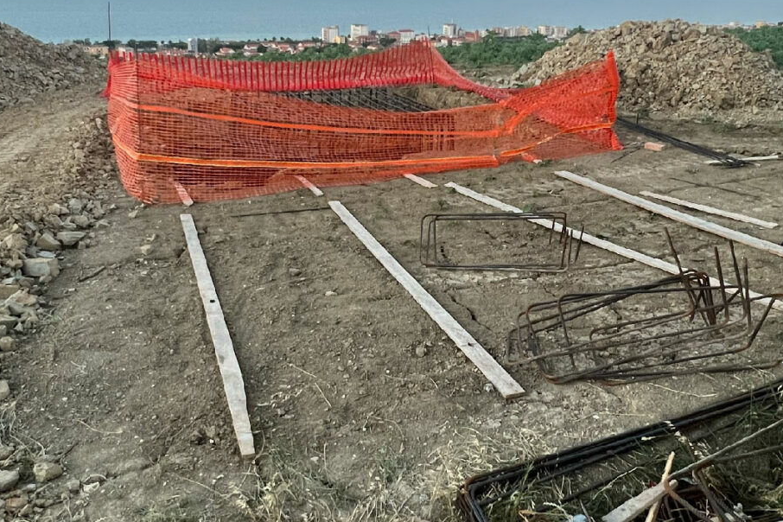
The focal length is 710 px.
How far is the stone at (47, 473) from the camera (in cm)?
369.7
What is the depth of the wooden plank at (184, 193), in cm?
820.3
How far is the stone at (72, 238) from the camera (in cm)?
680.9
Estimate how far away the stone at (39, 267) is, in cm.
607.0
